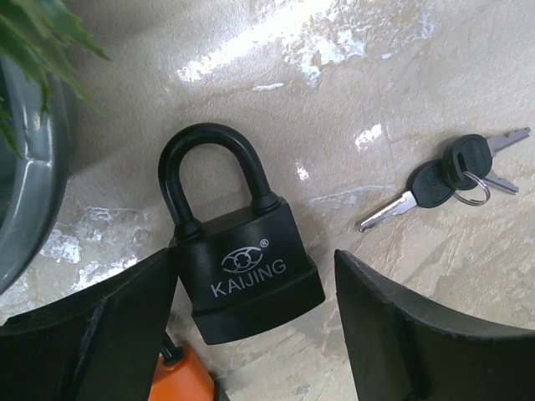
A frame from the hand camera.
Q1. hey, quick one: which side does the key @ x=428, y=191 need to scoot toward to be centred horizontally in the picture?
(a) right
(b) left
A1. b

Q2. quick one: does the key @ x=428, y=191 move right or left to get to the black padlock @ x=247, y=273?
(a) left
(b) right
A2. a

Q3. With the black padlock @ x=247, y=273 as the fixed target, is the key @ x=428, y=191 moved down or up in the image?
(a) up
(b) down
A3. b

